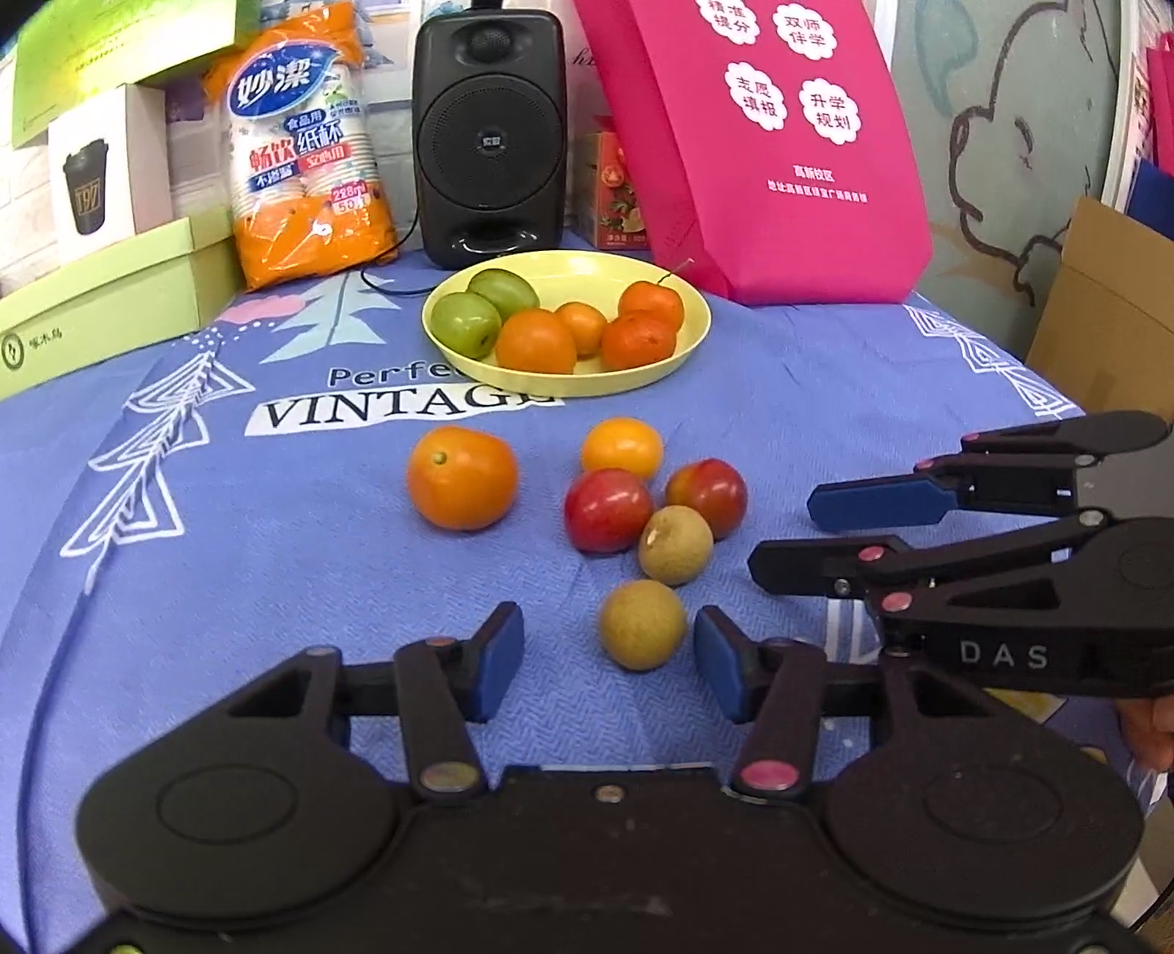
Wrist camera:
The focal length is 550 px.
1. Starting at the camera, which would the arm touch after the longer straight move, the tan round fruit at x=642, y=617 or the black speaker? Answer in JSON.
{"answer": "the black speaker"}
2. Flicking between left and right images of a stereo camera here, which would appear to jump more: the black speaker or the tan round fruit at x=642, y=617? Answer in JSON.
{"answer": "the tan round fruit"}
